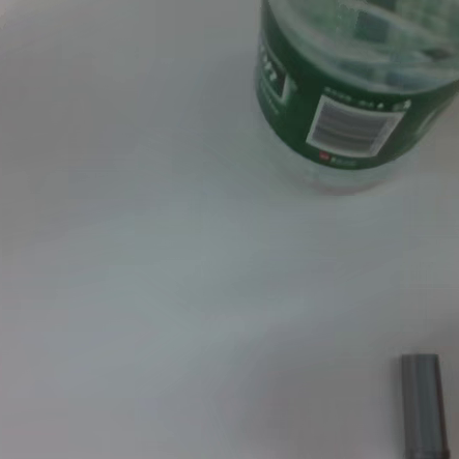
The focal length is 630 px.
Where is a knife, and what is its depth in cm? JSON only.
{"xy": [423, 416], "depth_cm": 19.4}
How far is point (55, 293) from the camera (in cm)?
20.7
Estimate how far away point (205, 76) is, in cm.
22.8
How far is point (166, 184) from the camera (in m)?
0.217
